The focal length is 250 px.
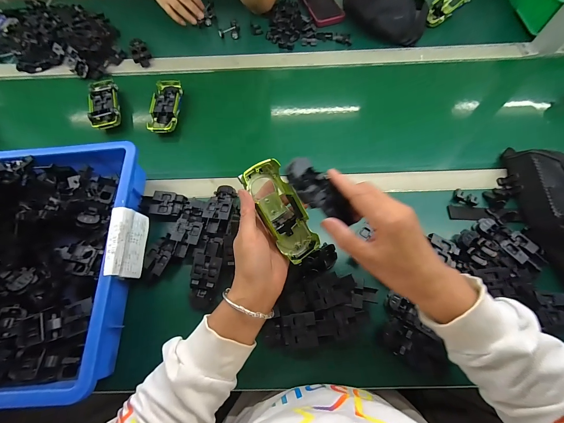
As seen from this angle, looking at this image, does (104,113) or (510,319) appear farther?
(104,113)

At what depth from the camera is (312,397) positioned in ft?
0.975

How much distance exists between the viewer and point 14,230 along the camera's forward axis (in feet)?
1.185

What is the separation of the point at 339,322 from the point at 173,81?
591 millimetres

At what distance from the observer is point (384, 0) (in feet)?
1.959

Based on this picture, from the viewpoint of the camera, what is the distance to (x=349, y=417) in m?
0.239

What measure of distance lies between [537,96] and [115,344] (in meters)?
1.086

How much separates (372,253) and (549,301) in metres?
0.322

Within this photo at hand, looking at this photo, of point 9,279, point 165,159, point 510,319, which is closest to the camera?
point 510,319

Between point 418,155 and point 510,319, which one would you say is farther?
point 418,155

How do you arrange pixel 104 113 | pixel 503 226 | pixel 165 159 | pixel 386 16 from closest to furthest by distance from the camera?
pixel 503 226 < pixel 104 113 < pixel 386 16 < pixel 165 159

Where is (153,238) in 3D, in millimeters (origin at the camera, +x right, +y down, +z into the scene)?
(-215, 45, 427)

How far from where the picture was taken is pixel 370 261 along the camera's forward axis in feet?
0.813

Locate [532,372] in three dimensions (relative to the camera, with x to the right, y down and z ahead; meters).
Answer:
(0.217, 0.140, 0.221)

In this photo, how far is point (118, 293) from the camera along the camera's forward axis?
14.58 inches

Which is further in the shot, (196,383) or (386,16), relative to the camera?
(386,16)

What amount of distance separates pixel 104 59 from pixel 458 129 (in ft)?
3.509

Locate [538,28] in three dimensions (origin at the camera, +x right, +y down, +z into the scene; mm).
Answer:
(606, -434, 601)

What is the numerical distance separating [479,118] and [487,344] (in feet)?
2.720

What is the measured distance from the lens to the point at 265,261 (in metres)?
0.294

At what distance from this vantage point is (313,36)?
641 mm

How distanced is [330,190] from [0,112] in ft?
3.629

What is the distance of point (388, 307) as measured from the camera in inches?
15.02
